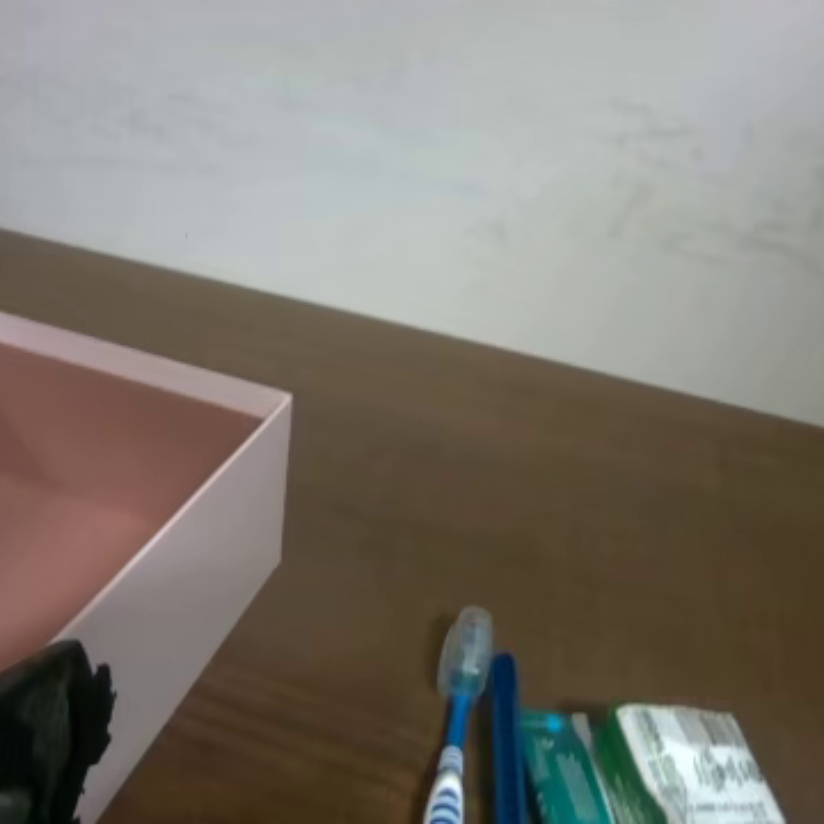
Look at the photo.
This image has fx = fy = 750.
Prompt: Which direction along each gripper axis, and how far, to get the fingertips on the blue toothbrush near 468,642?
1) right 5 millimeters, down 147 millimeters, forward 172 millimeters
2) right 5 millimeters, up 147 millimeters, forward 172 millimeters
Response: 1

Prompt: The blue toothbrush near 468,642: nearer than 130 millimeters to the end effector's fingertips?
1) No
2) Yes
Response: 1

